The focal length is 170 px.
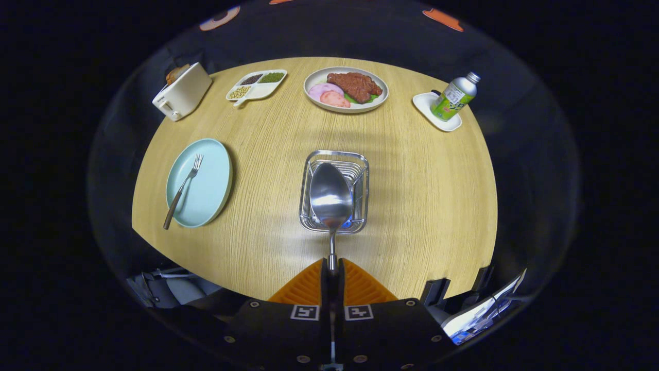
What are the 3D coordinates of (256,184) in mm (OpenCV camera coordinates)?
(-143, -17, 288)

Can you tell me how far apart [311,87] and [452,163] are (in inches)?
14.95

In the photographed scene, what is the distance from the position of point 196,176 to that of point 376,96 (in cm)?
45.5

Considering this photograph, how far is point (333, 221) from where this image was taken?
0.151 m

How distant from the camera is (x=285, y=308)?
0.205 feet

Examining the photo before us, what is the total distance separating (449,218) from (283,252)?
0.320m

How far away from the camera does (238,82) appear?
340mm

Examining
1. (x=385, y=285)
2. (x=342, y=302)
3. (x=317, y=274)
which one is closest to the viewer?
(x=342, y=302)

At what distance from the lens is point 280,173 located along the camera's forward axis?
0.292 m

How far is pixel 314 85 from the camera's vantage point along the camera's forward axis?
1.100ft

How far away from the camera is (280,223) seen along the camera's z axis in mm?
275

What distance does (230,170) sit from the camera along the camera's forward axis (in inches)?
10.53

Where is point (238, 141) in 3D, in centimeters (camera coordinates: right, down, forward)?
(-20.7, -12.6, 30.8)

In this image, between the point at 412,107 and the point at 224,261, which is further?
the point at 412,107

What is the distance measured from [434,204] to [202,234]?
48.0 centimetres

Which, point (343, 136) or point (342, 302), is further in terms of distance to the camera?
point (343, 136)

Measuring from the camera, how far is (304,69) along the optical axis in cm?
37.1

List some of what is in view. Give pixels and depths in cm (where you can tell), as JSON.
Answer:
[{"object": "green bottle", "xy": [454, 96], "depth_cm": 22.8}, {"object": "small white tray", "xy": [428, 105], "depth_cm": 32.6}, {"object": "cream toaster", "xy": [182, 91]}, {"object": "wire cutlery holder", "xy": [360, 165]}, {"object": "wooden table", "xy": [422, 206], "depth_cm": 27.9}, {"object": "pale blue plate", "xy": [208, 190], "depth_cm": 27.5}]
